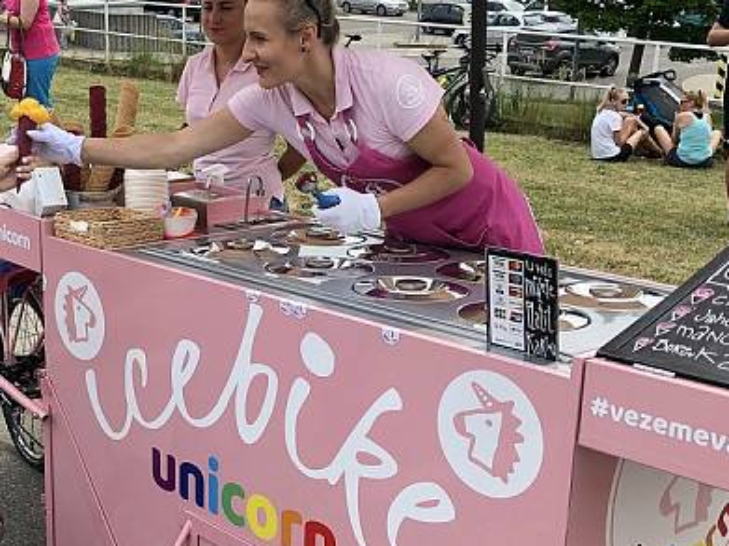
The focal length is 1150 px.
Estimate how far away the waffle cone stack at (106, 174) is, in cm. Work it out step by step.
Edges: (115, 130), (101, 193)
Actual size ≈ 21.1 cm
Apparent size = √((115 - 101)² + (193 - 130)²) = 65 px
Distance from the camera = focal length × actual size / apparent size = 1150 × 21.1 / 65 = 373.3 cm
